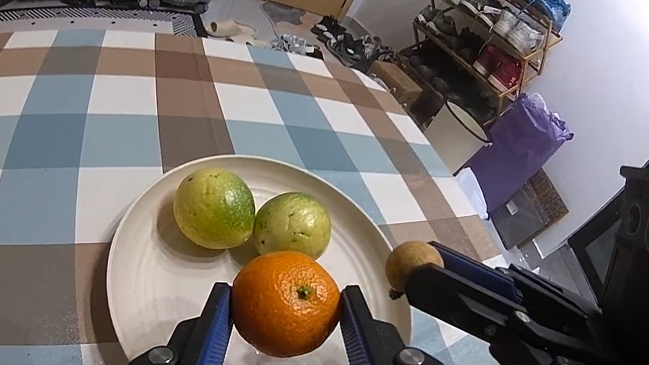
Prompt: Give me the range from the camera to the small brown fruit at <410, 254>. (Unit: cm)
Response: Estimated at 13.4 centimeters.

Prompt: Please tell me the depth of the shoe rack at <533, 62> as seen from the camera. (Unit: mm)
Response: It's about 1139 millimeters away.

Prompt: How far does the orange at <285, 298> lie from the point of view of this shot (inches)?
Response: About 4.4 inches from the camera.

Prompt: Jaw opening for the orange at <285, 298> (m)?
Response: Somewhere near 0.040 meters.

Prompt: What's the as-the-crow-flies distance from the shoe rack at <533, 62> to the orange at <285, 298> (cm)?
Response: 171.8 centimeters

